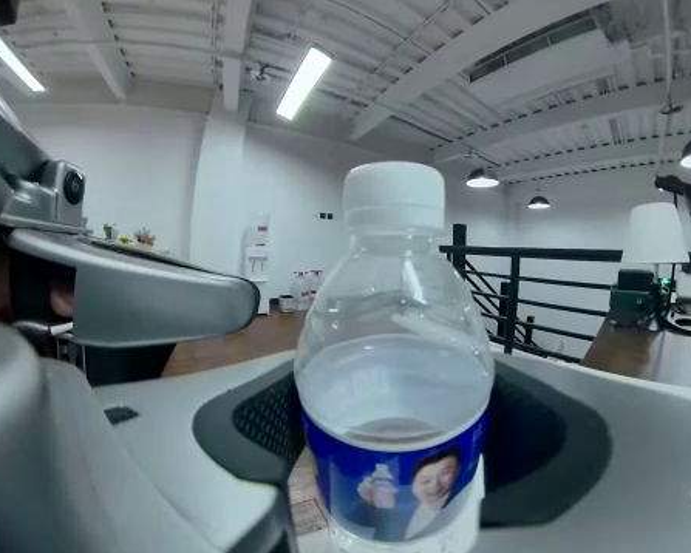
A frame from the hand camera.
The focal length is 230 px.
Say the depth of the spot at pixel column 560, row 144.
2.40 metres

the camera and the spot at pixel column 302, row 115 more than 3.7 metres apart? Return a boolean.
false

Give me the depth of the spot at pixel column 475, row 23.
0.99 metres

